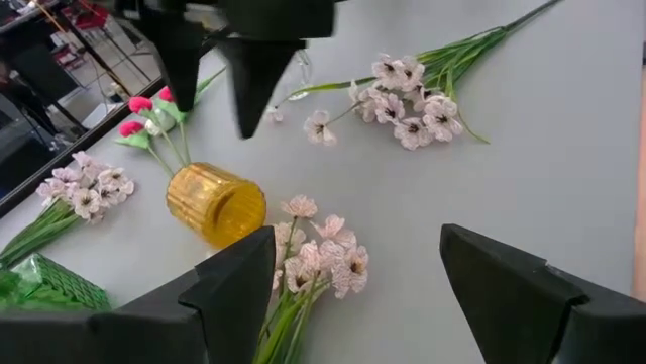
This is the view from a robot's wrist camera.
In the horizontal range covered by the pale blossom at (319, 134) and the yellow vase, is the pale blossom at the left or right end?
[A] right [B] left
[A]
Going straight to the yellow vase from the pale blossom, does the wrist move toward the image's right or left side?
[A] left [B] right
[A]
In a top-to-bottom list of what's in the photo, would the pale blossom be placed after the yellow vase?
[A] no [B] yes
[A]
